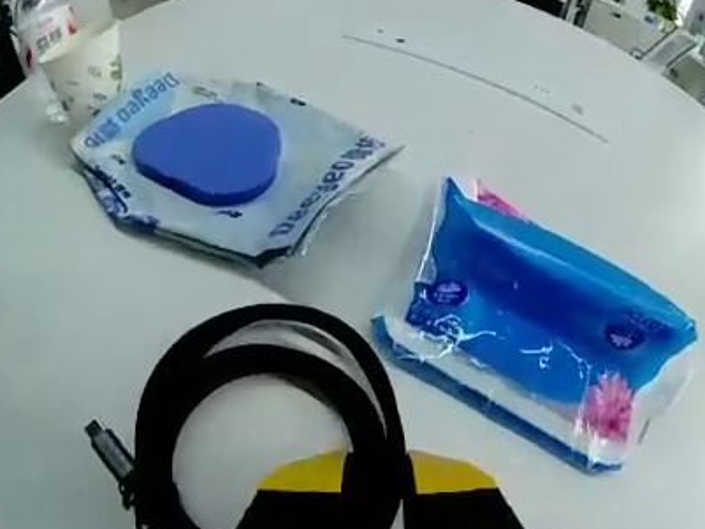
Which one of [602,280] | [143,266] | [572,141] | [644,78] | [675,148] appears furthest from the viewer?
[644,78]

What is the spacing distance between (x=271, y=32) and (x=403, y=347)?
0.385 m

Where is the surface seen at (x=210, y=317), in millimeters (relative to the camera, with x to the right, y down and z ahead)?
(-62, 22, 153)

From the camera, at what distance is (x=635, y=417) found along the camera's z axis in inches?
5.09

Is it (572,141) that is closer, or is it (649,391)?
(649,391)

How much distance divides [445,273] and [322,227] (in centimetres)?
6.7

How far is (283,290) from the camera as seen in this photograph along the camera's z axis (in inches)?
6.41

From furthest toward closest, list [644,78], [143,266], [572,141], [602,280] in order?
[644,78]
[572,141]
[143,266]
[602,280]

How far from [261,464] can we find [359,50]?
358 mm

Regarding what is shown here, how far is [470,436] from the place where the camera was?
0.421 feet

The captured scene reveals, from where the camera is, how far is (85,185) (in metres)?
0.202

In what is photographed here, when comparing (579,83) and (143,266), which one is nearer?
(143,266)

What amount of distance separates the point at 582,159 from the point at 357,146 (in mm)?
187

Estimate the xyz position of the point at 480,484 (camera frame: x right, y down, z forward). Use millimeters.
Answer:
(33, 58, 81)

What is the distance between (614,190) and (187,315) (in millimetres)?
294

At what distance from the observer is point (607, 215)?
0.695 ft

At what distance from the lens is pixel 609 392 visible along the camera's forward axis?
0.130m

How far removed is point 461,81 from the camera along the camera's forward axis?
302 mm

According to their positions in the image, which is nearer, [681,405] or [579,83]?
[681,405]

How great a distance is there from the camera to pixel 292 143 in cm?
20.5

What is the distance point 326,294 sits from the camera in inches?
6.40

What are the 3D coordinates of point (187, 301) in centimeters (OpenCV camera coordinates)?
(-7.5, 1.5, 15.6)

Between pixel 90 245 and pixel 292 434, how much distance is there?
154 mm
